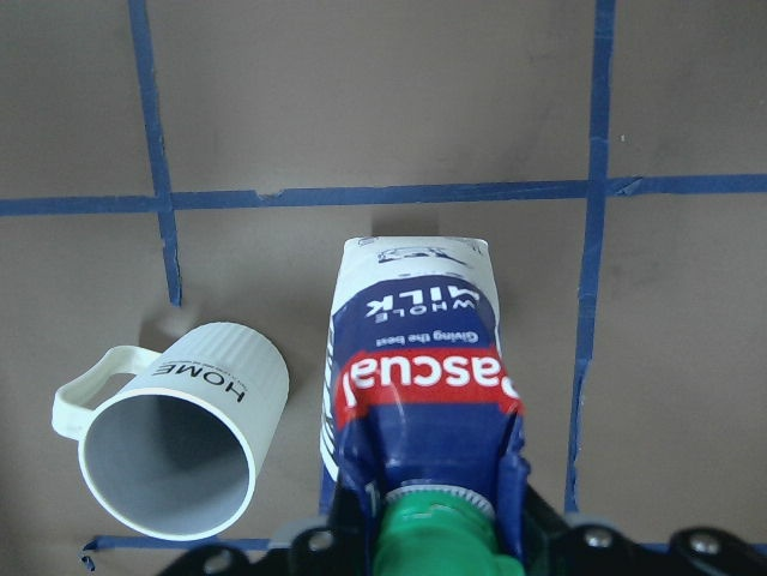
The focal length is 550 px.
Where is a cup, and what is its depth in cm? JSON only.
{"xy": [171, 450], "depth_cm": 31.7}
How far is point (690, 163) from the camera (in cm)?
29.7
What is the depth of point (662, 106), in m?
0.290
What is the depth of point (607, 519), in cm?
36.2
